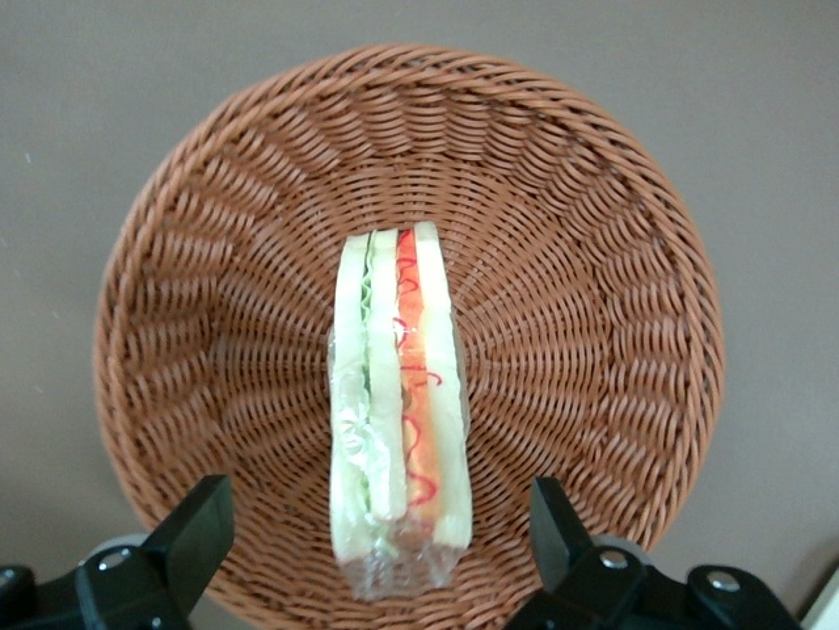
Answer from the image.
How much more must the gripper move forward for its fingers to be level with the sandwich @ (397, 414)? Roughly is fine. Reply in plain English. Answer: The remaining forward travel before the fingers are even with the sandwich @ (397, 414) is 25 mm.
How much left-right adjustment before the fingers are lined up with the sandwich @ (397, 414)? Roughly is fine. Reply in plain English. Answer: The lateral shift required before the jaws line up with the sandwich @ (397, 414) is 3 mm to the right.
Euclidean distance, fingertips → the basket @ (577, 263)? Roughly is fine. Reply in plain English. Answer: The distance from the fingertips to the basket @ (577, 263) is 172 mm.
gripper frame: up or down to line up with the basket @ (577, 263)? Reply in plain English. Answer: To aim directly at the basket @ (577, 263), the end effector must shift, in its own frame, up.
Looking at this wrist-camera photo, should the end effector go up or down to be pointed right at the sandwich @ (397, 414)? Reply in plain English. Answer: To be aimed dead at the sandwich @ (397, 414), I should move in my camera view up.
